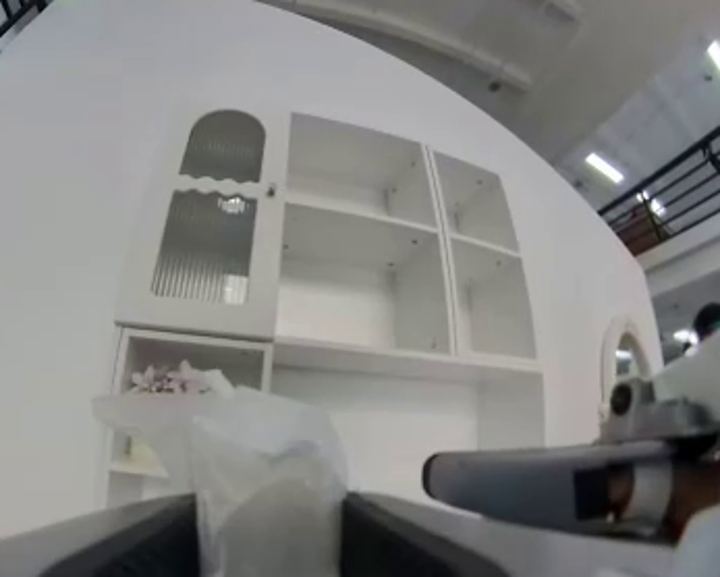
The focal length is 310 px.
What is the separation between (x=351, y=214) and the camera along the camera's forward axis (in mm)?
746

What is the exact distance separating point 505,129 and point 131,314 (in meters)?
2.10

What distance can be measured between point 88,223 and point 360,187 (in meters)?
0.89

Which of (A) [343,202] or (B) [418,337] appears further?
(A) [343,202]

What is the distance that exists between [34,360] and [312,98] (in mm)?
1385

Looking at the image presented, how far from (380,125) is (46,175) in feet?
4.25

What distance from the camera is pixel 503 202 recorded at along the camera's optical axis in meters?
1.03

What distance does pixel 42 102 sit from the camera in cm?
78.1

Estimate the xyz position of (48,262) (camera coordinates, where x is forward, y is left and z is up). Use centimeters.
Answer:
(59.9, 84.6, 11.2)

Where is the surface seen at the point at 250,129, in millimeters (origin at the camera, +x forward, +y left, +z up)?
(721, 250, 406)

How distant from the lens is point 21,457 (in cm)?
39.1

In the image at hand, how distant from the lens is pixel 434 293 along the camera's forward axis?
31.45 inches

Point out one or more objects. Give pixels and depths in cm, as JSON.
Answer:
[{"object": "pack", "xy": [262, 492], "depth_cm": 7.0}]

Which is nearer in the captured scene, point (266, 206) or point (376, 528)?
point (376, 528)

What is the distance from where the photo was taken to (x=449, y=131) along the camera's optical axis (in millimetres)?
1531

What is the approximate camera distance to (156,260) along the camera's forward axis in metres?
0.51

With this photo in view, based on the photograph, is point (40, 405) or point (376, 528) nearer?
point (376, 528)

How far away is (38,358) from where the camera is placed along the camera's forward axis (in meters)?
0.50
